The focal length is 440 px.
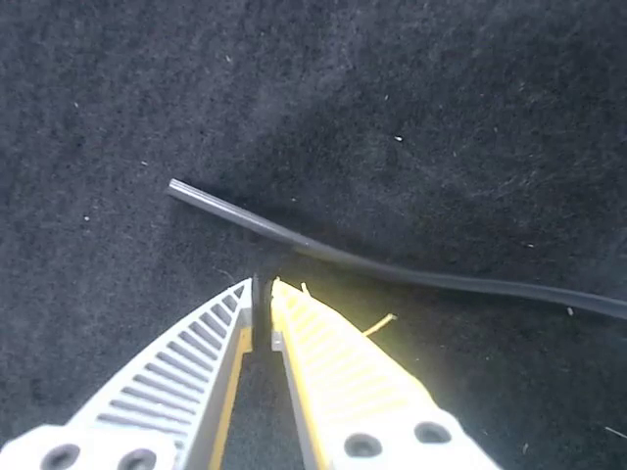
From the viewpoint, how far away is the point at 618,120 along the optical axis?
11.7 cm

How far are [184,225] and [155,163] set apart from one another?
19mm

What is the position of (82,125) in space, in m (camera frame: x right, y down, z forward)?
(-0.059, -0.028, 0.121)

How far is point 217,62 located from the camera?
0.387ft

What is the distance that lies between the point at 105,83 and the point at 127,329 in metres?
0.067

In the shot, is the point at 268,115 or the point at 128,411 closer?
the point at 128,411

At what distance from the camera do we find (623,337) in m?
0.122

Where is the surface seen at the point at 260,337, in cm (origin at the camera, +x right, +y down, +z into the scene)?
(-1.2, 3.0, 12.4)

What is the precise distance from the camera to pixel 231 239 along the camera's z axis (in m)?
0.123

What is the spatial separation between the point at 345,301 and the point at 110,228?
68 millimetres

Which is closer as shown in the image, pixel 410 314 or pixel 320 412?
pixel 320 412

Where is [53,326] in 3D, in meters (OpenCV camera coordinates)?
(-0.070, 0.028, 0.127)

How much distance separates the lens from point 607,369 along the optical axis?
0.122m

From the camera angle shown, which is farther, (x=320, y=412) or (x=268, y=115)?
(x=268, y=115)

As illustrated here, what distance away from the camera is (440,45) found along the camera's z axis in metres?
0.116

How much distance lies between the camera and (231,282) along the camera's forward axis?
124mm

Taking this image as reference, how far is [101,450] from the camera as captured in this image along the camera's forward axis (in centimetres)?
6.6

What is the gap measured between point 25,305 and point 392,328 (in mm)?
103

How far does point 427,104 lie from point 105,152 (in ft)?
0.286

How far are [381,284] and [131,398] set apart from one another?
0.069 meters

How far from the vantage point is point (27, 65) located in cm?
12.0
